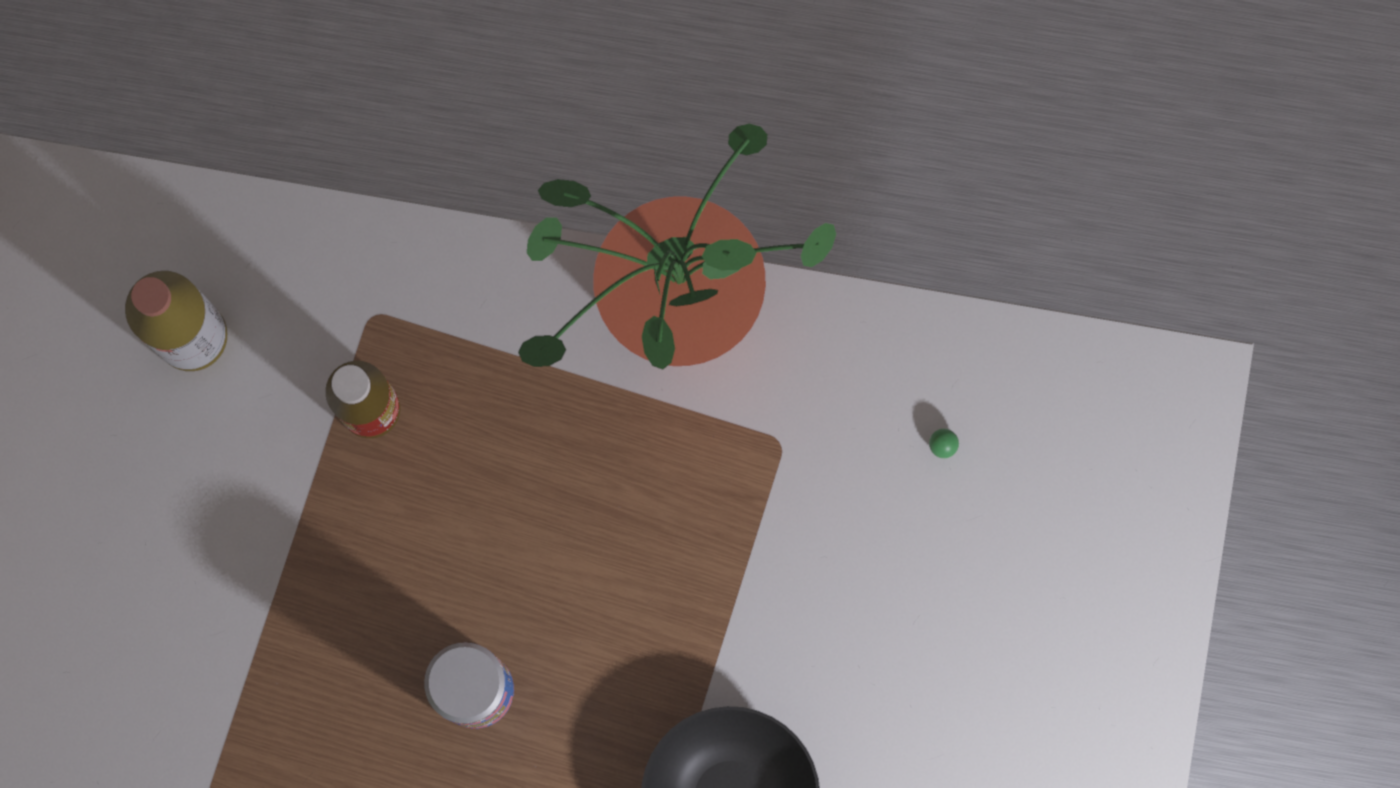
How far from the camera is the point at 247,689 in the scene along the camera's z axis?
9.027ft

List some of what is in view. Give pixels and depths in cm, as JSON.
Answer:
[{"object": "can", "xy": [469, 685], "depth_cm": 262.9}, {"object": "ball", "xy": [944, 443], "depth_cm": 275.1}]

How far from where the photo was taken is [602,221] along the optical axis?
357.3 centimetres

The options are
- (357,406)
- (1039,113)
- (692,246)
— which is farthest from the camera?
(1039,113)

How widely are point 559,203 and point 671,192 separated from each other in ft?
3.71

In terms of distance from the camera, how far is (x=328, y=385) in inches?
105.31

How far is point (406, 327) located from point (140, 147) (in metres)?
0.90

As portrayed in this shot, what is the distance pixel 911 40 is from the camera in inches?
141.71

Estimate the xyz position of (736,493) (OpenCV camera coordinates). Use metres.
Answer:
(0.032, 0.086, 2.772)

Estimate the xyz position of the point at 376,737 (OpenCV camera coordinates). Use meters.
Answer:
(-0.277, 0.294, 2.745)

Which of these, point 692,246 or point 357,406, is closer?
point 692,246

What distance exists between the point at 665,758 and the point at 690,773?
1.36 inches

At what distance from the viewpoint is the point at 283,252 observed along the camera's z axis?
2.81 metres

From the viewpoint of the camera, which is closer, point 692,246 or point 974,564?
point 692,246

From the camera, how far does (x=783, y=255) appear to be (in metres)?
3.57

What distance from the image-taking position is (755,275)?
2.67 m

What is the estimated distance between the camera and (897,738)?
107.93 inches

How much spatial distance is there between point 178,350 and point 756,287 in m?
0.49
